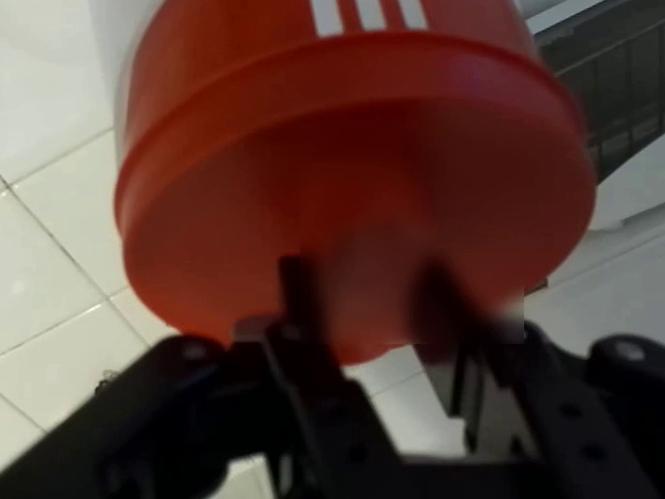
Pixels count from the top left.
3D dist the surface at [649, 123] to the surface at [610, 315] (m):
0.197
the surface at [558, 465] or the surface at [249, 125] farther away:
surface at [249, 125]
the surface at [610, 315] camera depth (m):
0.312
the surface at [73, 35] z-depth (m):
0.355
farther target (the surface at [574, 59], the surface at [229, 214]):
surface at [574, 59]
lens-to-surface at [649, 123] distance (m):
0.457
